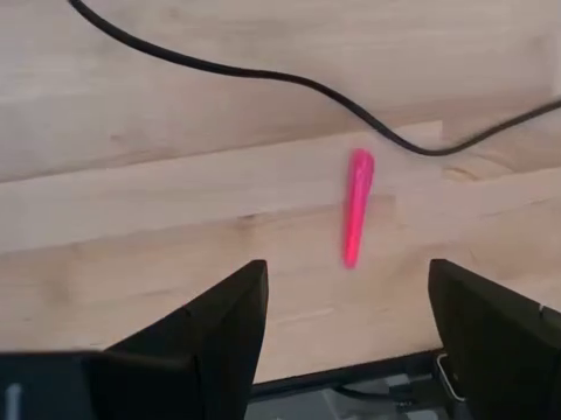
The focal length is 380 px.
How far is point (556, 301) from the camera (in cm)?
33.3
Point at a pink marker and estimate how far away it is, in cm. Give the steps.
Position in the image: (357, 204)
Edges: (350, 269), (363, 149)
Size in pixels = √((363 − 350)² + (269 − 149)²) = 121 px
Real size ≈ 9.0 cm
Depth = focal length × real size ÷ size in pixels = 380 × 9.0 ÷ 121 = 28.3 cm
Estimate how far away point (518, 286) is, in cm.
32.0
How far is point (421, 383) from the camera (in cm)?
32.1
